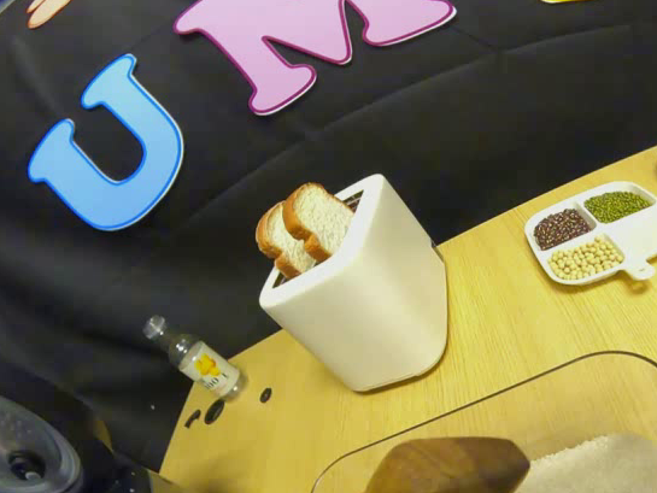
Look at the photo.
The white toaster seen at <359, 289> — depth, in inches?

about 12.0 inches

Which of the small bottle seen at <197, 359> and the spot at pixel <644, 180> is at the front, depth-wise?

the spot at pixel <644, 180>

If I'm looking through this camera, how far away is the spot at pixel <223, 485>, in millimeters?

about 407 millimeters

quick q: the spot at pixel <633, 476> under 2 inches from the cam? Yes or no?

no

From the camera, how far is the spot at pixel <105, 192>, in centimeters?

about 61.9 centimeters

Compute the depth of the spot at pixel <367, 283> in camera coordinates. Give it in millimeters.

about 305 millimeters

